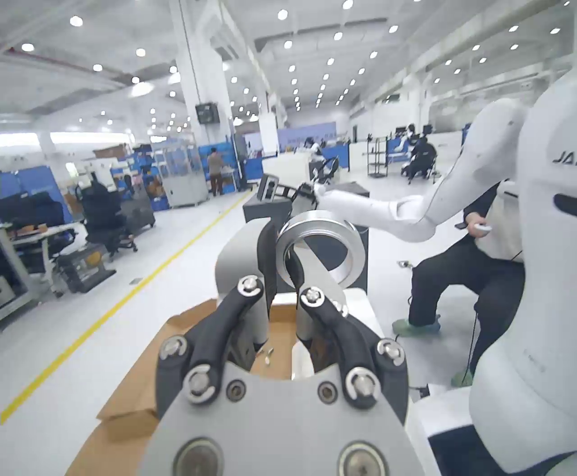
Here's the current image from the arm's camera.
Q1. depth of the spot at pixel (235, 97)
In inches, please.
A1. Roughly 272.6in from the viewpoint.

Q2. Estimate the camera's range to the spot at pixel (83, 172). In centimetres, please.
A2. It's roughly 335.0cm from the lens.

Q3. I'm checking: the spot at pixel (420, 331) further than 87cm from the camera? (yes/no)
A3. yes

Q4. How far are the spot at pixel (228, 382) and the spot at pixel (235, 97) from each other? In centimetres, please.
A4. Estimated: 848.4cm.

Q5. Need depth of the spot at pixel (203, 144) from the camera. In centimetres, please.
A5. It's about 615.3cm away.

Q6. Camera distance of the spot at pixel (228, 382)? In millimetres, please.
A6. Approximately 61mm.

